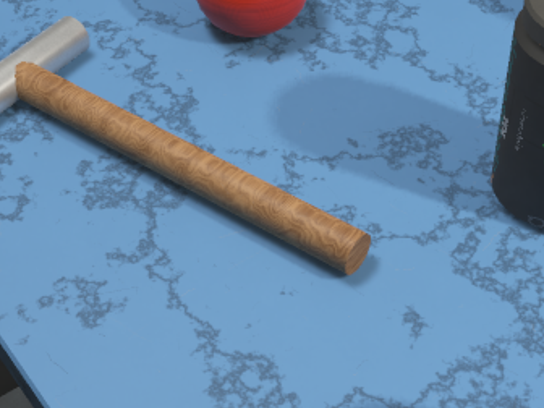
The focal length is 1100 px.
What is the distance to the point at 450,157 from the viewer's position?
0.658 metres

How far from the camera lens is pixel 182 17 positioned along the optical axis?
76.4 cm

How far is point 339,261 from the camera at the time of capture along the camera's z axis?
583 millimetres

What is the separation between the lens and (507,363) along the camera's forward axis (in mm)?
555

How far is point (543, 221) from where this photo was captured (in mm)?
605

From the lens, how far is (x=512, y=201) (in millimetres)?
611

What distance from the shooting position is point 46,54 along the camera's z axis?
70.3 centimetres
